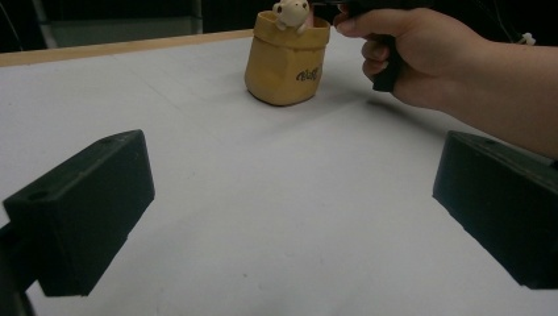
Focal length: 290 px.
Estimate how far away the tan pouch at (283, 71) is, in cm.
26.7
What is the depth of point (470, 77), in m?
0.244
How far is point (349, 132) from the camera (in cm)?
27.5
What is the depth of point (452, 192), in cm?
8.1
